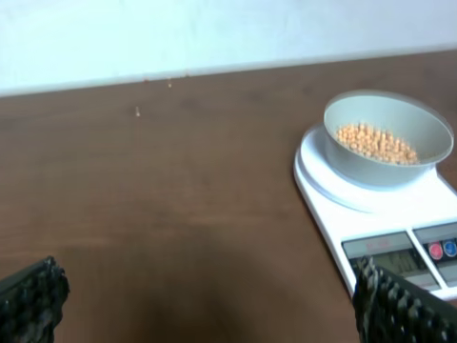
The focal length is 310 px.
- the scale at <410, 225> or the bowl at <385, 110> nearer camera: scale
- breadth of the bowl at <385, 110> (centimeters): 11.5
